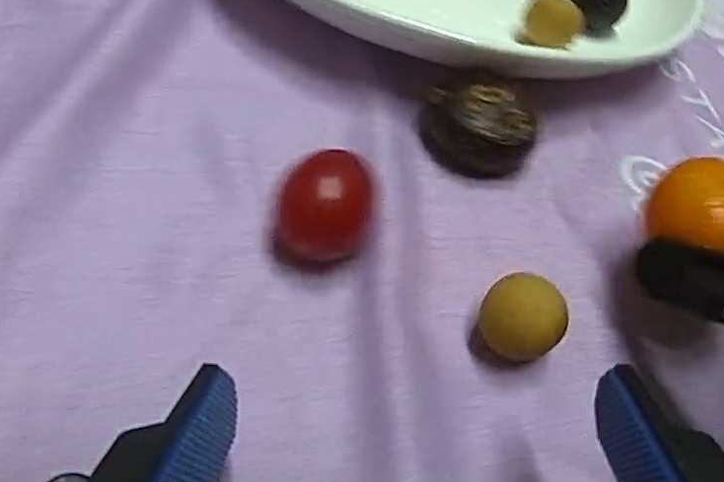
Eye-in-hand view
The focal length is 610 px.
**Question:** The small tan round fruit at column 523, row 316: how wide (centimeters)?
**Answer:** The small tan round fruit at column 523, row 316 has a width of 2.4 centimeters.

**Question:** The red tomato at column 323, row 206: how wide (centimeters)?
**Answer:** The red tomato at column 323, row 206 has a width of 2.7 centimeters.

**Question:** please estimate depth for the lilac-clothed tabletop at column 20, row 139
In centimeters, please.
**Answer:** The camera sees the lilac-clothed tabletop at column 20, row 139 at a depth of 16.2 centimeters.

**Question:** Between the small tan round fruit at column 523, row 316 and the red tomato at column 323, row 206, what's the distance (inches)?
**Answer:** The small tan round fruit at column 523, row 316 and the red tomato at column 323, row 206 are 2.3 inches apart.

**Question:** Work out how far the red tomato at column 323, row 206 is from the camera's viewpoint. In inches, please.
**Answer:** The range from the camera to the red tomato at column 323, row 206 is 6.2 inches.

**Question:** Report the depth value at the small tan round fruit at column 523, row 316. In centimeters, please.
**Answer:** The range from the camera to the small tan round fruit at column 523, row 316 is 15.1 centimeters.

